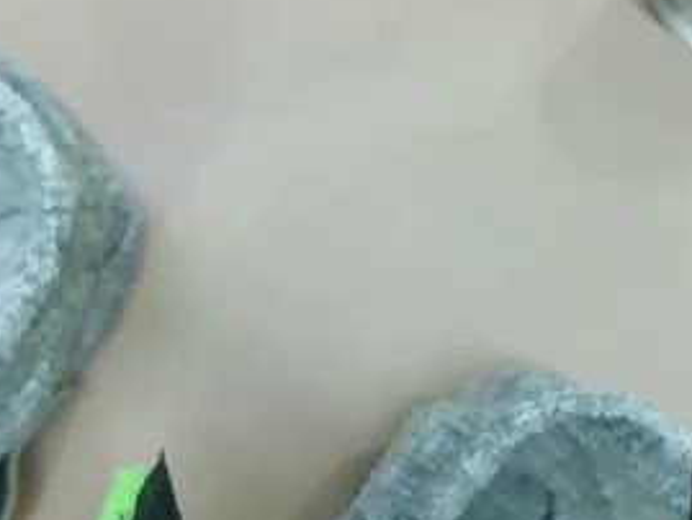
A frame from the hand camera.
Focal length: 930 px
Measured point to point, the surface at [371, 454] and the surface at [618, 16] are 0.146 meters apart.
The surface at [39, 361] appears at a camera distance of 0.196 meters.
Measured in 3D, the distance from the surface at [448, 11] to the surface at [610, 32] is 0.049 meters.
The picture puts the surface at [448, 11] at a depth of 0.262 meters.
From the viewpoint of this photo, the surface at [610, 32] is 0.265 meters away.
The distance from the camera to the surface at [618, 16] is 0.266 meters.
